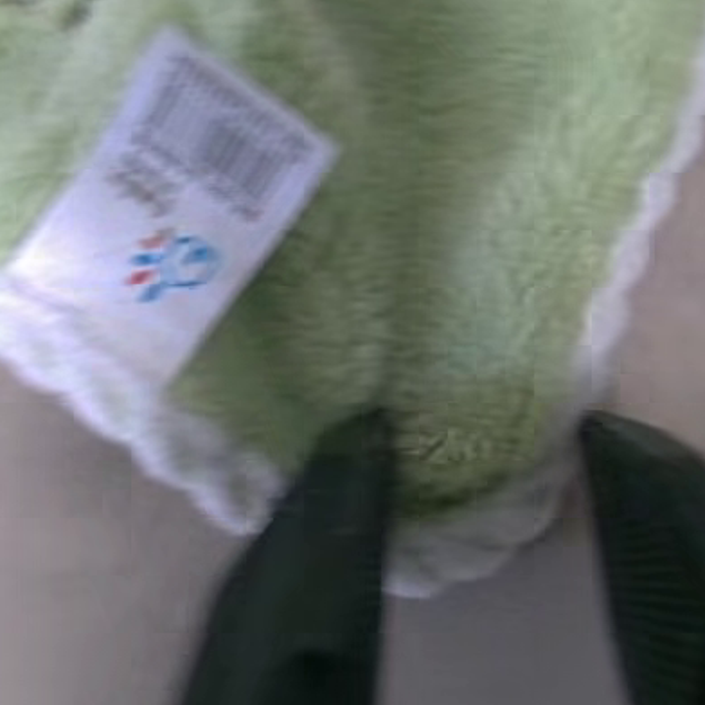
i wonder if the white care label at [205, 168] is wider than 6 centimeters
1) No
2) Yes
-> 1
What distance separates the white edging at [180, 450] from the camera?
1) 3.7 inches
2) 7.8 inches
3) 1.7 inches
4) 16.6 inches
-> 1
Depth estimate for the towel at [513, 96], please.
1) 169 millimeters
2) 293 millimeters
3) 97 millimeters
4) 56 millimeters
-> 3
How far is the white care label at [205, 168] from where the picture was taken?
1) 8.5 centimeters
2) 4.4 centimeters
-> 1
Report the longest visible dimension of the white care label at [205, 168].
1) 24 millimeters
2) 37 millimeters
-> 2
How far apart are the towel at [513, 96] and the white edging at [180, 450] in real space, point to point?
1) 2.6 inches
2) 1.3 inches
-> 1
